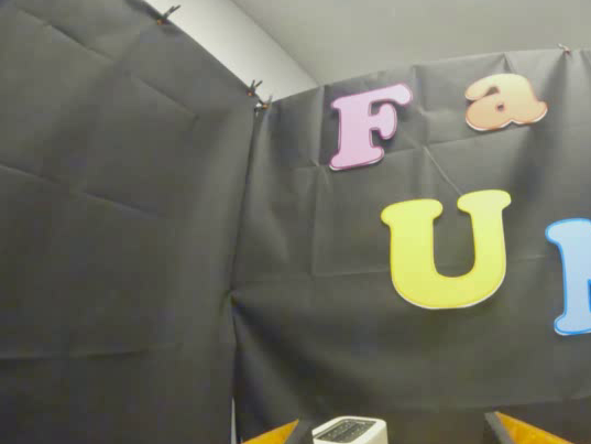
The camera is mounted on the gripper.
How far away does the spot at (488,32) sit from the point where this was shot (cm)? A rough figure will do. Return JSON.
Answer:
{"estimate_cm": 215}
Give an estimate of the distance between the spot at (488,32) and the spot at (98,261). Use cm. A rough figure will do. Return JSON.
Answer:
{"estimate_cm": 301}
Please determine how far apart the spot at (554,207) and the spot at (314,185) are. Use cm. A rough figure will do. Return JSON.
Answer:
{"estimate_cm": 76}
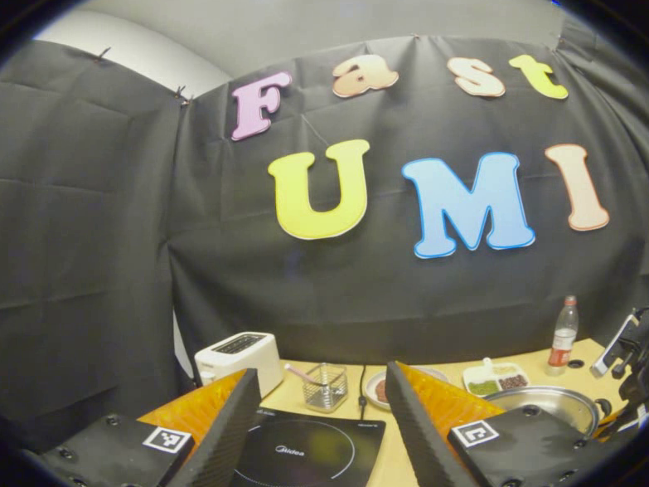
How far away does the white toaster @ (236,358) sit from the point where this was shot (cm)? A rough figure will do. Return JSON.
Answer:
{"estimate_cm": 54}
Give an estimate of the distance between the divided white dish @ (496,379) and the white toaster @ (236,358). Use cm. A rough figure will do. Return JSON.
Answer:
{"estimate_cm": 65}
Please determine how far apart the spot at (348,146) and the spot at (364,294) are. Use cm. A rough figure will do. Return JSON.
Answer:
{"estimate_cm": 54}
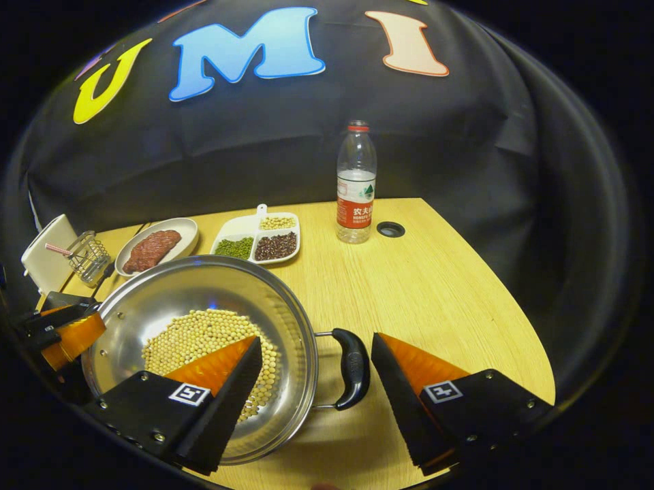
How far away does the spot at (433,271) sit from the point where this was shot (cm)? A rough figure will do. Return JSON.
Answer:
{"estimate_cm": 30}
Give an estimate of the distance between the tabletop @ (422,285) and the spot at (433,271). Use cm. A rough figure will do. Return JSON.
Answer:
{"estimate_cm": 4}
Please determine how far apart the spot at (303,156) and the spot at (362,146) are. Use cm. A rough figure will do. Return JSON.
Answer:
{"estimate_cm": 19}
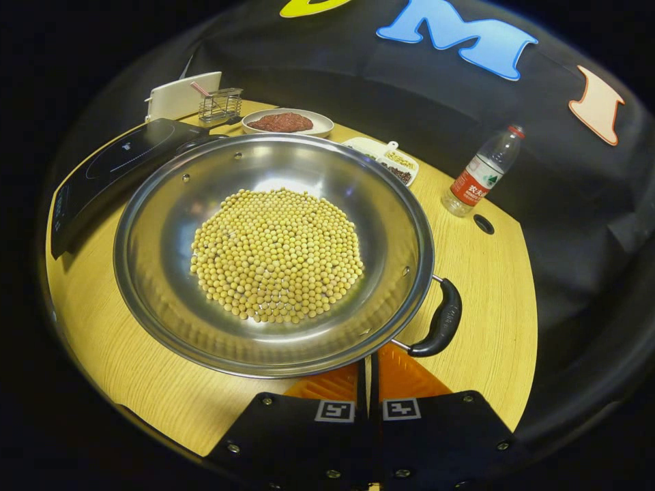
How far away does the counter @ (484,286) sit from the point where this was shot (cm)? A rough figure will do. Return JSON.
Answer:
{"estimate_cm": 24}
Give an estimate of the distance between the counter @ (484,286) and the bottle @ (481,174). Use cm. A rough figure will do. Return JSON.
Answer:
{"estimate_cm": 20}
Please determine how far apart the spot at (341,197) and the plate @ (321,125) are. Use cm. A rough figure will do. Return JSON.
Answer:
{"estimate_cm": 35}
